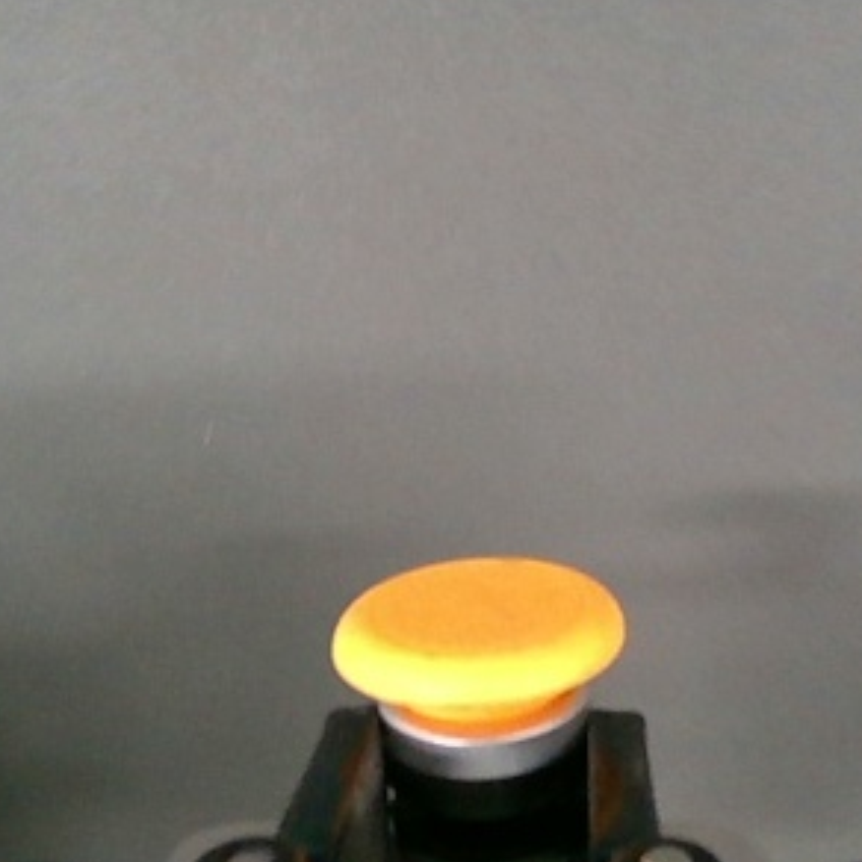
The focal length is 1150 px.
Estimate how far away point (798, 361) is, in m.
0.254
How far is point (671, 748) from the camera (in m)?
0.278
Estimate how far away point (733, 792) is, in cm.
27.9
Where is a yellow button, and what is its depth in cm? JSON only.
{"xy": [473, 645], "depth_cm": 15.1}
